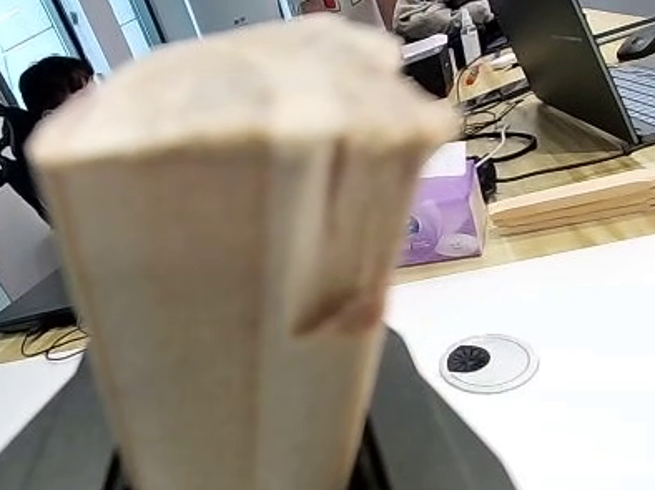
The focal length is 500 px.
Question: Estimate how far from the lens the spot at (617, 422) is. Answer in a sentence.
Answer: I'd say 11 inches.

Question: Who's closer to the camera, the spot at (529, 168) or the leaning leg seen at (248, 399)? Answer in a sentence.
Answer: That's the leaning leg seen at (248, 399).

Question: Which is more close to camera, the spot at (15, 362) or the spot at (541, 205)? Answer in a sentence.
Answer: I'd say the spot at (541, 205).

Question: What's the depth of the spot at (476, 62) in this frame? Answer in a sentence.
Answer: Its depth is about 54 inches.

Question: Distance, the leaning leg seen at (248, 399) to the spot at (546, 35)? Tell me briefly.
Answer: Somewhere around 29 inches.

